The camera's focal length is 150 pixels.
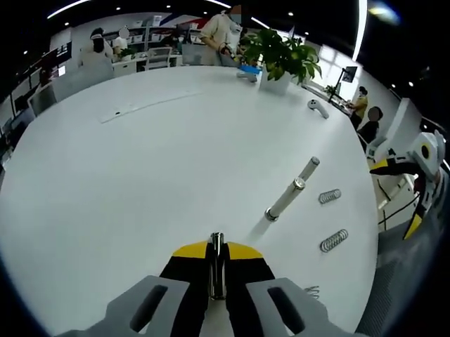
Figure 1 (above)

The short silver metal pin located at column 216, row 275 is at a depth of 9.9 cm.
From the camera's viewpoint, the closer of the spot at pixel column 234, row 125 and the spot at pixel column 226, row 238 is the spot at pixel column 226, row 238.
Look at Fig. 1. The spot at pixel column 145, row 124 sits 23.6 cm from the camera.
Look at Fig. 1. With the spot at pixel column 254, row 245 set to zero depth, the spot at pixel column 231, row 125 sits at 14.6 cm.
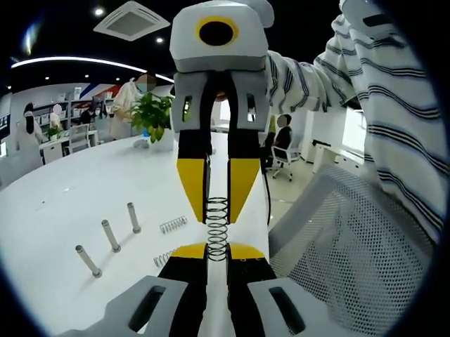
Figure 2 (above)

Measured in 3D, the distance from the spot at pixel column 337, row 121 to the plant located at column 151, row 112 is 467.7 cm.
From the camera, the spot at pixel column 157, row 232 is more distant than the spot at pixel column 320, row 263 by 9.3 cm.
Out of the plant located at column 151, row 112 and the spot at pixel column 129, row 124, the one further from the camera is the spot at pixel column 129, row 124.
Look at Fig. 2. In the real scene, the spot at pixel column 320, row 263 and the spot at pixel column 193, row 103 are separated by 24.2 cm, point to point.
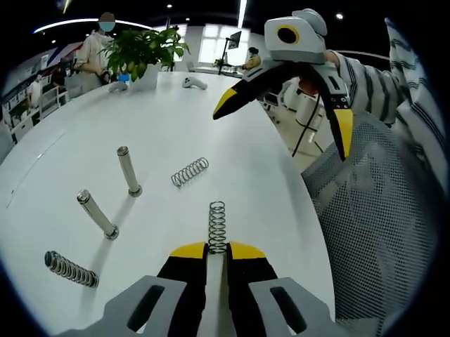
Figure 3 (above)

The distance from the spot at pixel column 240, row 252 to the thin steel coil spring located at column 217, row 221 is 5.8 cm.
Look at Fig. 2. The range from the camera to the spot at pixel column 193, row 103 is 10.8 cm.
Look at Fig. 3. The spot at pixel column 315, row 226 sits 15.3 cm from the camera.
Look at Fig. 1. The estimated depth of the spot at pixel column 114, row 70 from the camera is 152.9 cm.
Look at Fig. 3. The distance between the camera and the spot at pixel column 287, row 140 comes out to 227.3 cm.
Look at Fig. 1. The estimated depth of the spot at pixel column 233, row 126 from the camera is 27.5 cm.
